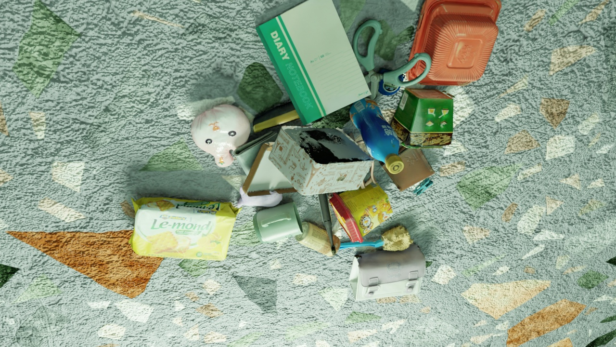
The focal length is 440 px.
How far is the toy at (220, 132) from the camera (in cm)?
92.7
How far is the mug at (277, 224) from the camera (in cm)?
106.4
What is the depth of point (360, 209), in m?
1.03
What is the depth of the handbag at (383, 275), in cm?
127.5
